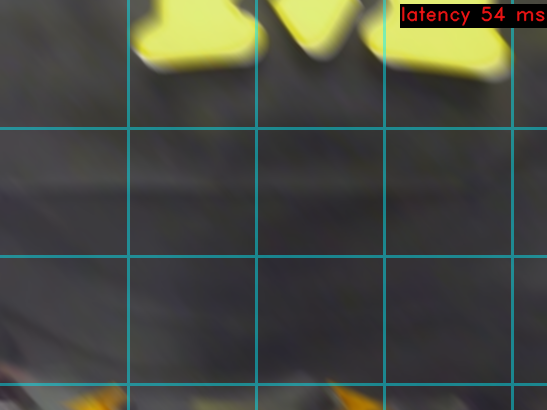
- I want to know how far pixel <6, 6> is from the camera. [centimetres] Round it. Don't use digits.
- twenty-six centimetres
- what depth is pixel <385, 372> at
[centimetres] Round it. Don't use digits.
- eighty-four centimetres
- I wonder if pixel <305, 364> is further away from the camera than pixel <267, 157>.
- yes
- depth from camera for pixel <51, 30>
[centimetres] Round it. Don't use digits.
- twenty-nine centimetres
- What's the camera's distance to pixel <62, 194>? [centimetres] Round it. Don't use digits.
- forty-five centimetres
